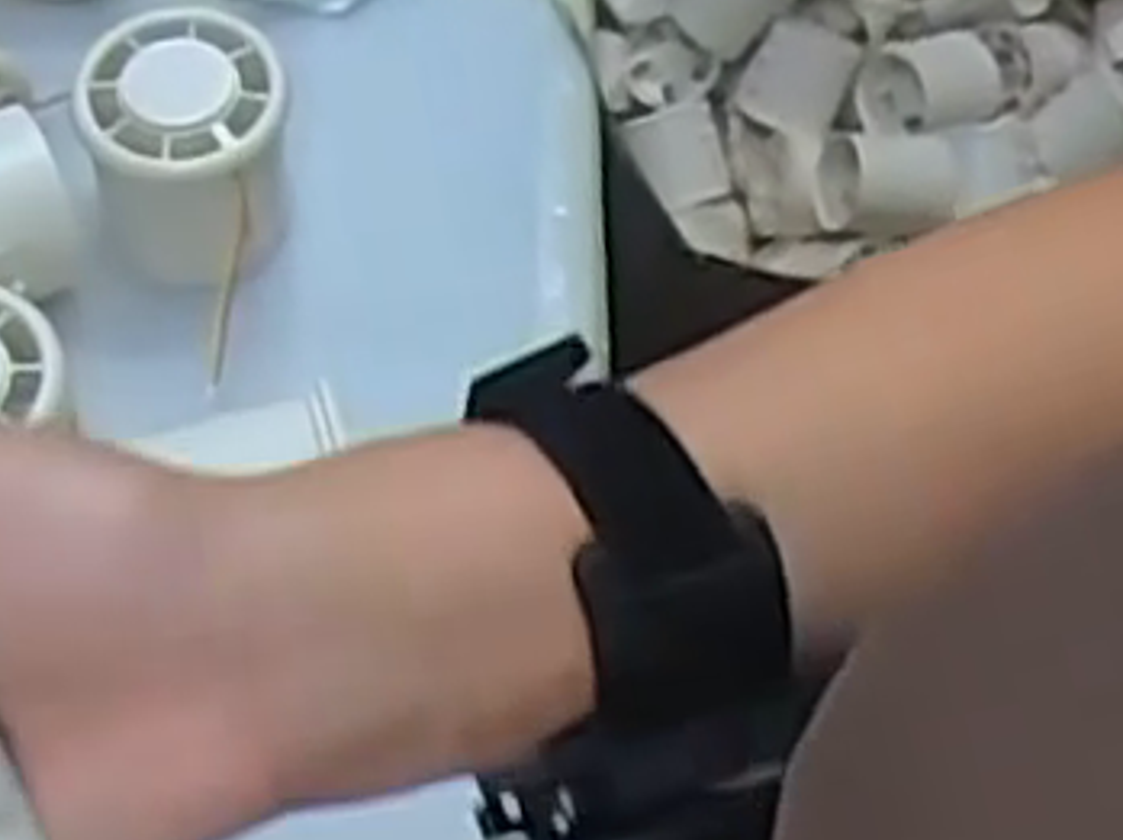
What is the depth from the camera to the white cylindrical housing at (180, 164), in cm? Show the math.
Edge pixels: (178, 6), (178, 288)
True size across the view ≈ 7.5 cm
Size in the image = 288 - 6 = 282 px
Focal length ≈ 2050 px
Distance from the camera = focal length · true size / size in the image = 2050 · 7.5 / 282 = 54.5 cm
